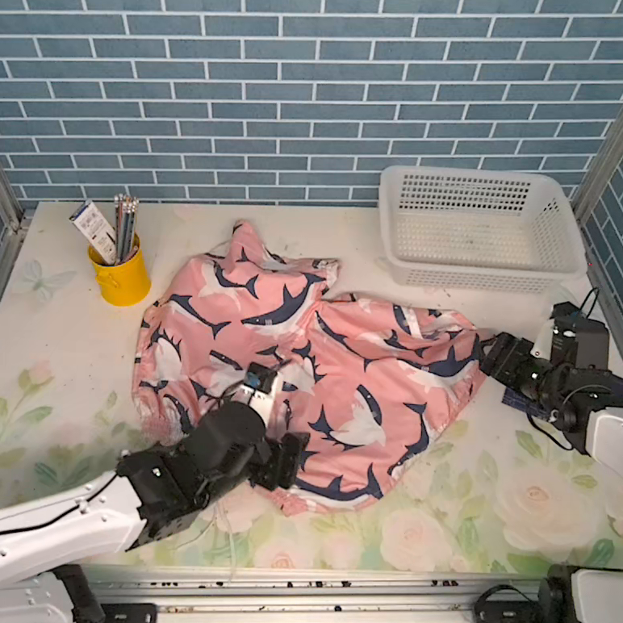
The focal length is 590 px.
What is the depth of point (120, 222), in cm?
100.9
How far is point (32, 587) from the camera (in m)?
0.613
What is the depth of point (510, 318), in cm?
106.2
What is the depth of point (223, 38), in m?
0.966
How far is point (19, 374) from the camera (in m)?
0.996
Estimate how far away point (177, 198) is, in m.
1.244
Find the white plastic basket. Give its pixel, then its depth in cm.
(457, 229), 121.4 cm
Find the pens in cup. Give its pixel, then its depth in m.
(125, 207), 0.998 m
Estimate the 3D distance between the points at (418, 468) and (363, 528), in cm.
12.5
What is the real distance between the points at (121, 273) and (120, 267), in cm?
1.1
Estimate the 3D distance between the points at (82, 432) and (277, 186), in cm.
59.8
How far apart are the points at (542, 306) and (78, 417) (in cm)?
82.9
